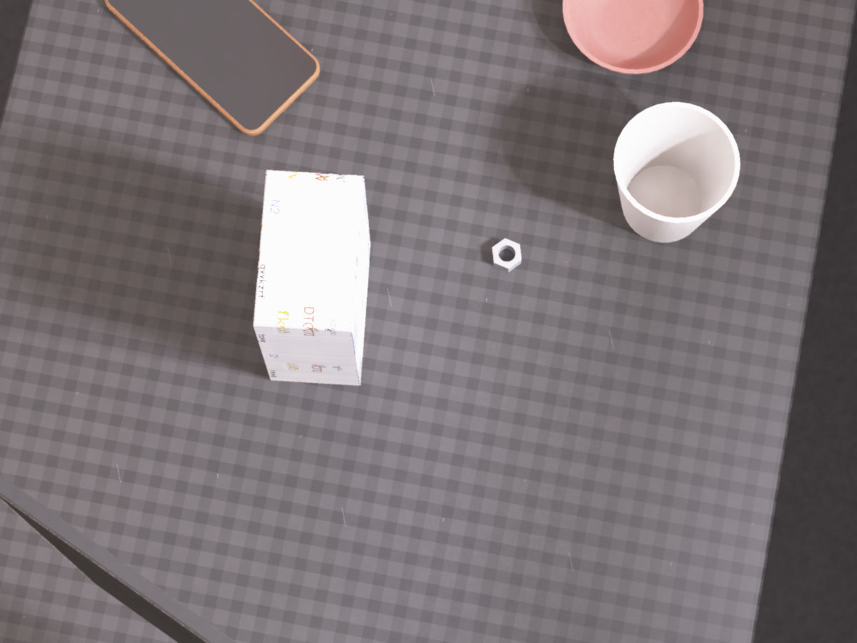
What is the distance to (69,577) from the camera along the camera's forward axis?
1.57m

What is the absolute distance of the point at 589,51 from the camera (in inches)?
64.74

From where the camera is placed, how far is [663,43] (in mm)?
1656

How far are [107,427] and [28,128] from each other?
0.23 m

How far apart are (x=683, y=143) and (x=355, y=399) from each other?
0.29 metres

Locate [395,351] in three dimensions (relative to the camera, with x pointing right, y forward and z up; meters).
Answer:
(-0.023, 1.608, -0.021)

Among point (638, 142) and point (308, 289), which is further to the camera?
point (638, 142)

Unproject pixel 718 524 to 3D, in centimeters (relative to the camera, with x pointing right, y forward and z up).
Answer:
(19.9, 157.8, -13.9)

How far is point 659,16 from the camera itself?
1663 mm

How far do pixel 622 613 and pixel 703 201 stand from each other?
0.30 meters

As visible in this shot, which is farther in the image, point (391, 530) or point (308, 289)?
point (391, 530)

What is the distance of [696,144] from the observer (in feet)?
5.22

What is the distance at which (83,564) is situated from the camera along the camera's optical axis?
123.7 centimetres

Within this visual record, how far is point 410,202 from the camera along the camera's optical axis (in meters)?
1.63

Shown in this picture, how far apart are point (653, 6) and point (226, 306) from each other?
1.241 ft

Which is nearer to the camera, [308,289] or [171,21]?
[308,289]

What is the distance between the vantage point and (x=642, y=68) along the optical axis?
162.7 centimetres
